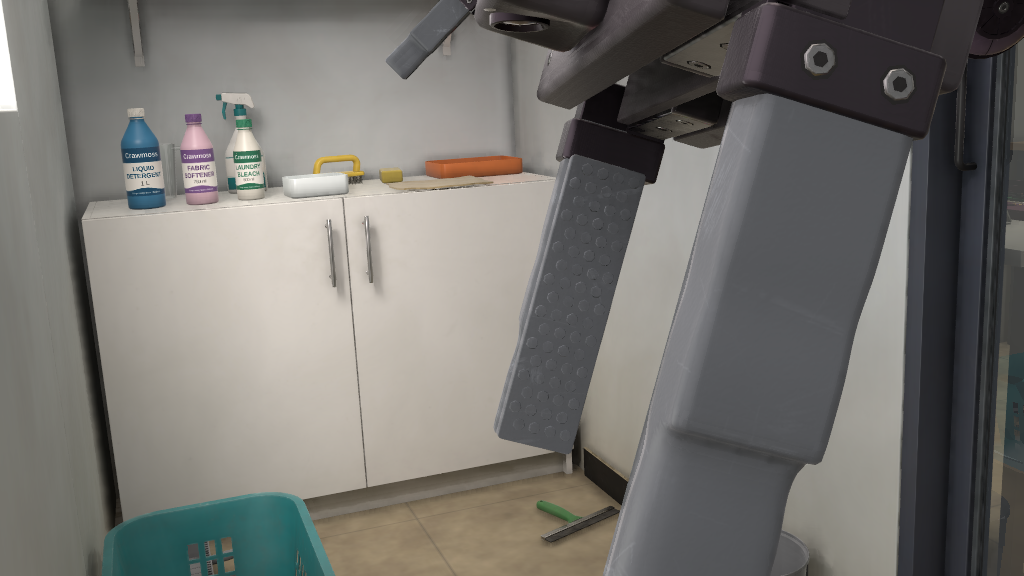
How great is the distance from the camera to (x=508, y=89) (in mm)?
2991

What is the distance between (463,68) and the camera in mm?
2929

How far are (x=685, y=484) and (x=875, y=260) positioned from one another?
0.04 m

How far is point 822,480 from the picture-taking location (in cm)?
177.2

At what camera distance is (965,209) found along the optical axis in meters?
1.47

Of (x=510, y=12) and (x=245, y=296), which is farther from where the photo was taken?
(x=245, y=296)

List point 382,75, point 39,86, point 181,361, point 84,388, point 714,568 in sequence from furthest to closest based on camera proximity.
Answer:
point 382,75
point 181,361
point 84,388
point 39,86
point 714,568

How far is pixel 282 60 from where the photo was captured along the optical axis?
8.989 feet

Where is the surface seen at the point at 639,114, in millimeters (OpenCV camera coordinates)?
(30, -41, 228)

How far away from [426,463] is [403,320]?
15.82 inches

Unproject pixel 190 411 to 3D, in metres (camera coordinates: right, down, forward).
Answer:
(-0.783, 0.301, 2.371)

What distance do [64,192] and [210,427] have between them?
659 mm

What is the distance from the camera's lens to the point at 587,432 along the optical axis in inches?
108.65

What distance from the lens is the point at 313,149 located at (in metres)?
2.81

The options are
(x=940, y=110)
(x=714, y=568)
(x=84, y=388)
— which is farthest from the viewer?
(x=84, y=388)

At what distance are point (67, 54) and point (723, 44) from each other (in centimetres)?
273.9

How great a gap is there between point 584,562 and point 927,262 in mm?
1149

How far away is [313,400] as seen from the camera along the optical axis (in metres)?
2.48

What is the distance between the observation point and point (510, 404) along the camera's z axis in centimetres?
24.8

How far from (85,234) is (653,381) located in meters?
1.36

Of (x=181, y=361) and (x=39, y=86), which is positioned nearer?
(x=39, y=86)

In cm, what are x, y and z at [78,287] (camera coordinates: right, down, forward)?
(-105.6, -0.1, 237.1)
